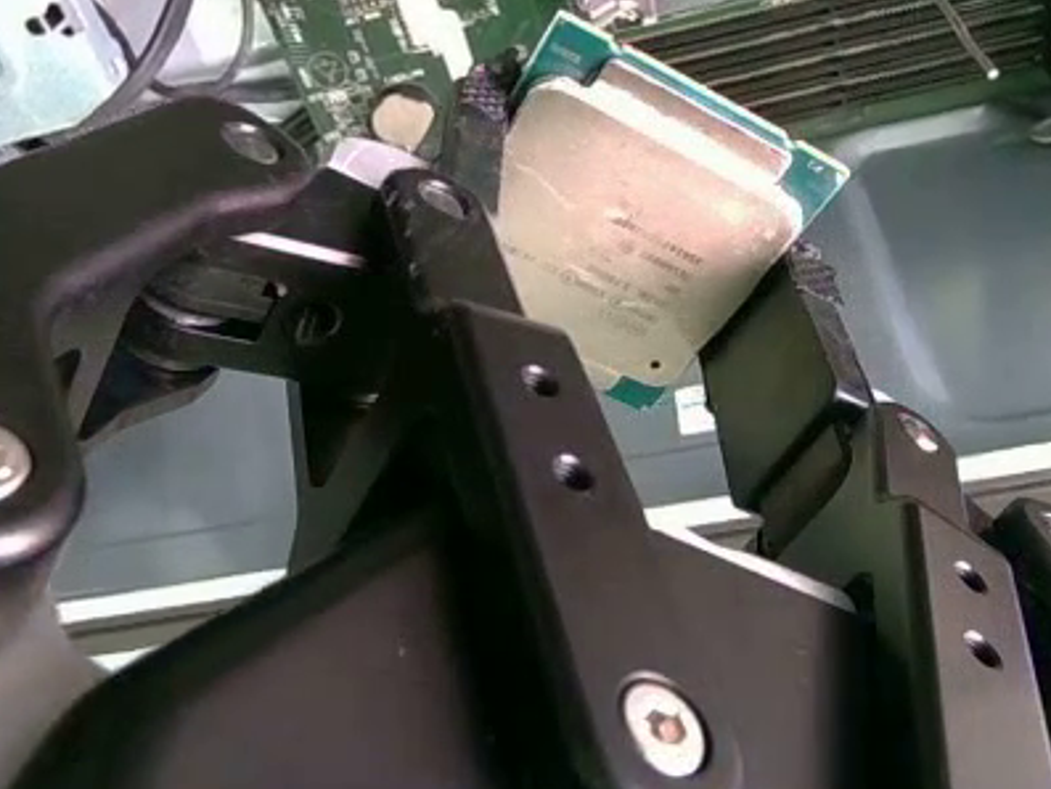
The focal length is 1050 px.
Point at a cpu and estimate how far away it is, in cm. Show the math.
Pixel: (644, 223)
Edge pixels: (516, 103), (748, 296)
Span in the image = √((748 - 516)² + (296 - 103)²) = 302 px
Actual span ≈ 4.3 cm
Distance from the camera = focal length × actual span / span in the image = 1050 × 4.3 / 302 = 15.0 cm
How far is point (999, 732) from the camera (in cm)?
7.9
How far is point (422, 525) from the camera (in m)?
0.079
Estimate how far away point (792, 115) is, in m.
0.327
